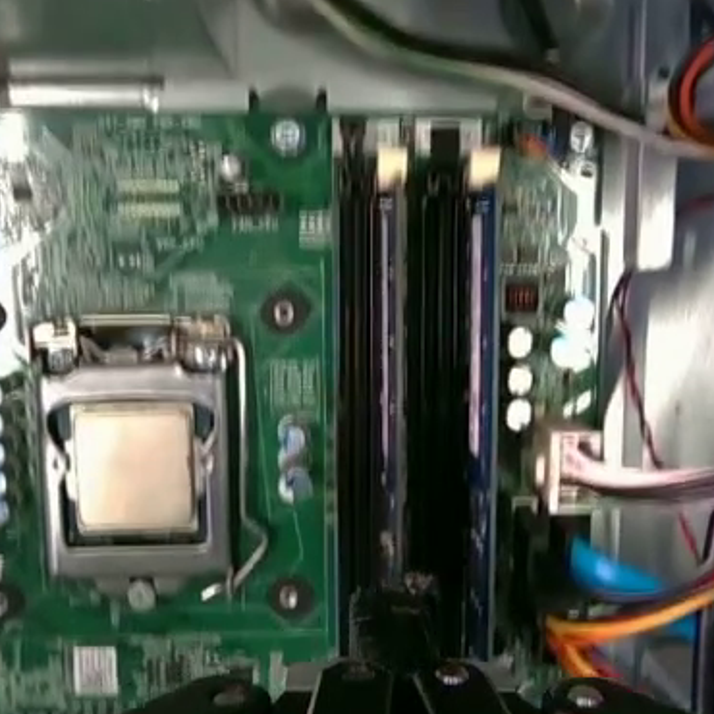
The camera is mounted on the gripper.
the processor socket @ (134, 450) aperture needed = 3.0 centimetres
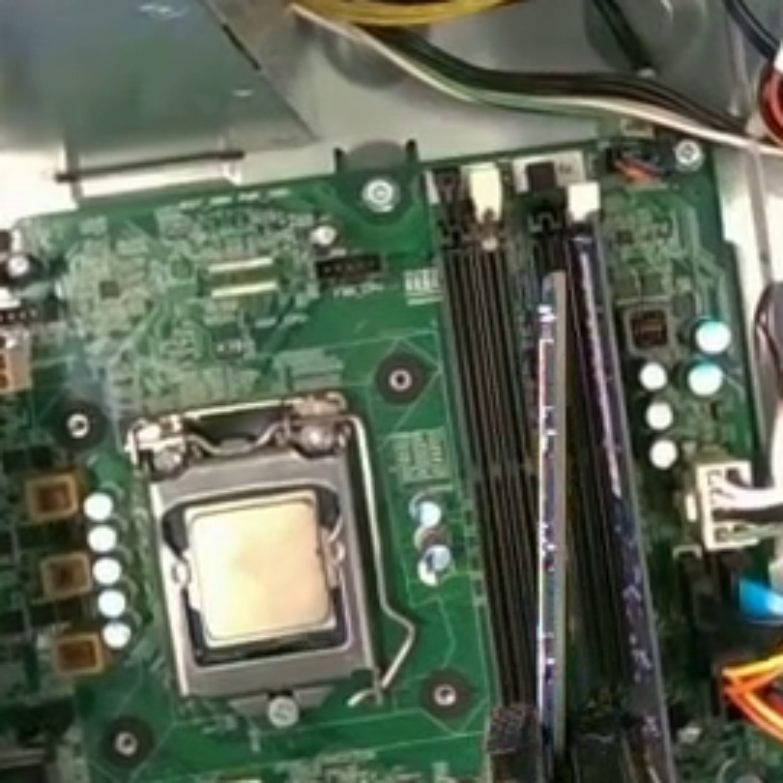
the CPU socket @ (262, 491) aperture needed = 4.9 centimetres
